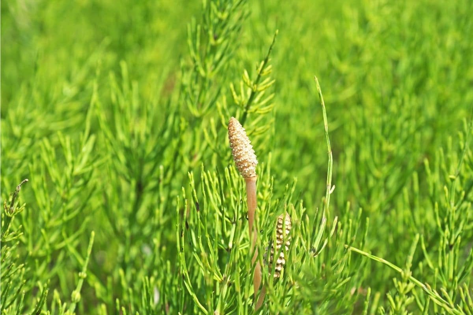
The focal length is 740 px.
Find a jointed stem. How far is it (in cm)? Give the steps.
Pixel: (253, 229)
Opposite edges: (250, 177), (255, 298)
Size in the image = sqrt((255 - 250)^2 + (298 - 177)^2) = 121 px
True size: about 6.0 cm
Distance from the camera = focal length * true size / size in the image = 740 * 6.0 / 121 = 36.7 cm
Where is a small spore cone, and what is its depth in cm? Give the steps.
Pixel: (279, 243)
Opposite edges: (274, 277), (286, 212)
Size in the image = sqrt((286 - 274)^2 + (277 - 212)^2) = 66 px
True size: about 3.4 cm
Distance from the camera = focal length * true size / size in the image = 740 * 3.4 / 66 = 38.1 cm
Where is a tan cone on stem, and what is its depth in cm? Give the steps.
Pixel: (250, 179)
Opposite edges: (238, 121), (257, 308)
Size in the image = sqrt((257 - 238)^2 + (308 - 121)^2) = 188 px
True size: about 9.2 cm
Distance from the camera = focal length * true size / size in the image = 740 * 9.2 / 188 = 36.2 cm
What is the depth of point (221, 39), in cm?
49.6
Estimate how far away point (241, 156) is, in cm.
35.8
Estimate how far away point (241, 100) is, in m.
0.448
